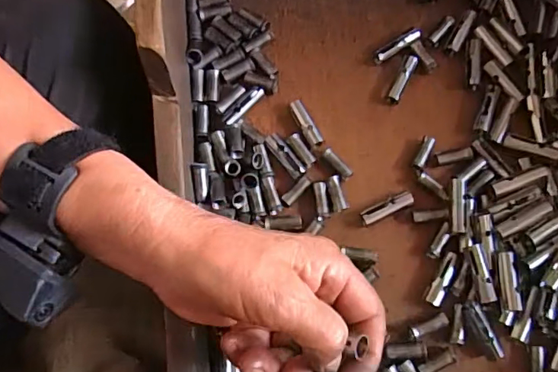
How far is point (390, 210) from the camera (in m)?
0.35
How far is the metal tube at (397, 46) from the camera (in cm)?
38.5
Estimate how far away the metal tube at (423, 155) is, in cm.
36.1
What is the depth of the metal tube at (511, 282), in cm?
32.4
